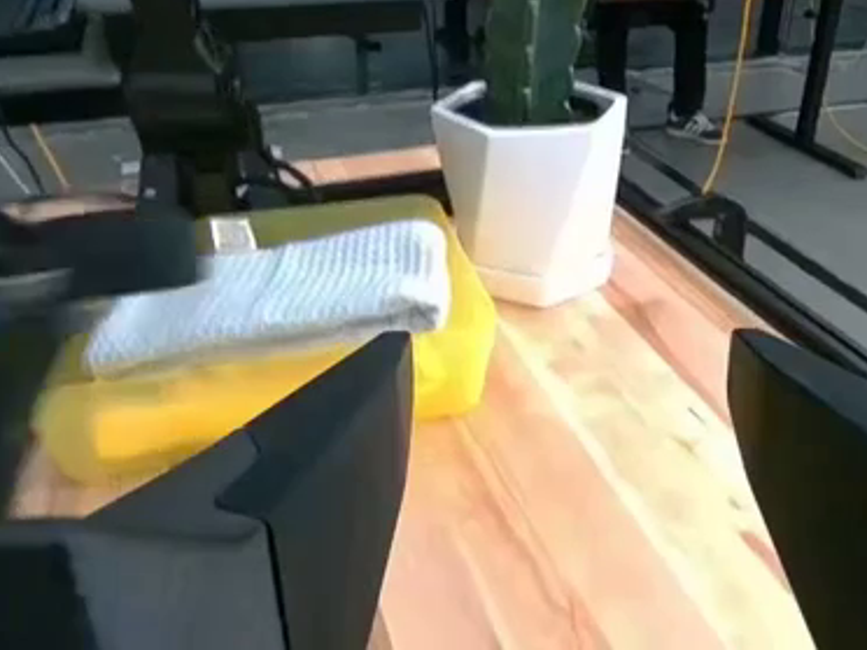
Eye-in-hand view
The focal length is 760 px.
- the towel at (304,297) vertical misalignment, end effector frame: Down: 129 mm.
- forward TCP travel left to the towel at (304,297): 292 mm.
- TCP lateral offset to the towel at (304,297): Left: 126 mm.
